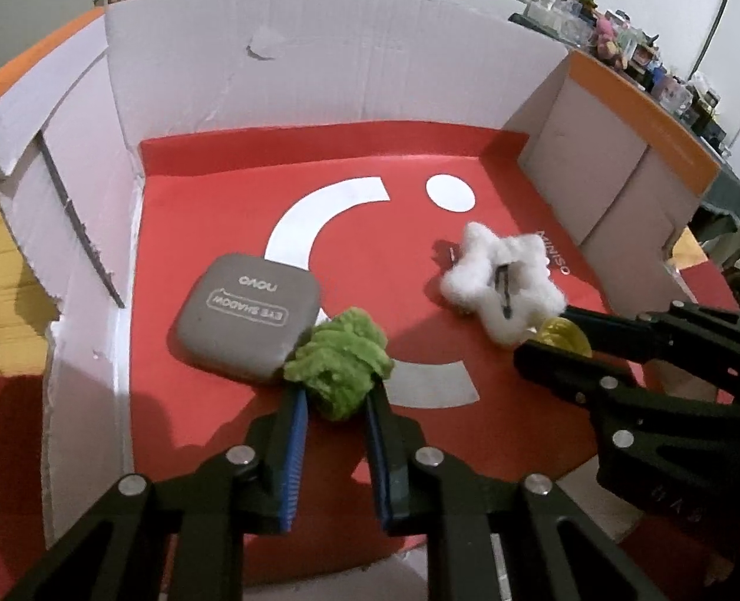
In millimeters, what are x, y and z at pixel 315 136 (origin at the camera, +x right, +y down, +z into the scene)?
(-29, -92, 187)

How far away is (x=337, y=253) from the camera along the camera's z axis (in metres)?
0.17

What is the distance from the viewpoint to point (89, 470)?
0.08m

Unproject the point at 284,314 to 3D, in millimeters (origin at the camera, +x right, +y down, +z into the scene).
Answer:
(-30, 5, 124)

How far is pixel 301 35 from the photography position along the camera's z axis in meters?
0.14

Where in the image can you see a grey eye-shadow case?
(245, 324)

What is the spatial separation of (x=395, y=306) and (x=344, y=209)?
62 millimetres

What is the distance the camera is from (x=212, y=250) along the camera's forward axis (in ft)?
0.51

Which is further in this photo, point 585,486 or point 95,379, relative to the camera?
point 585,486

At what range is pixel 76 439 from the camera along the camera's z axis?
0.07 metres

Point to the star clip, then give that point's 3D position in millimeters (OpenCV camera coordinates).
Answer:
(502, 283), at (65, -8, 169)

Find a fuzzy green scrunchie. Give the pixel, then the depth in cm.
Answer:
(338, 360), 11.3 cm

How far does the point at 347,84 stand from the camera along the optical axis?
16.9 cm

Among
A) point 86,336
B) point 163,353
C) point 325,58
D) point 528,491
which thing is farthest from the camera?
point 325,58

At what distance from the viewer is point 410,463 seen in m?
0.08

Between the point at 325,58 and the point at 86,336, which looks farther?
the point at 325,58

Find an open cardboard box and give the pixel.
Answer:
(334,65)

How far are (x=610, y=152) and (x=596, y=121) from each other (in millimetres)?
23

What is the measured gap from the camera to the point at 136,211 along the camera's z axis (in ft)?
0.51

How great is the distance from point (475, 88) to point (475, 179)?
0.06m

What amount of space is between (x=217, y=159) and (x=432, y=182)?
0.418 feet
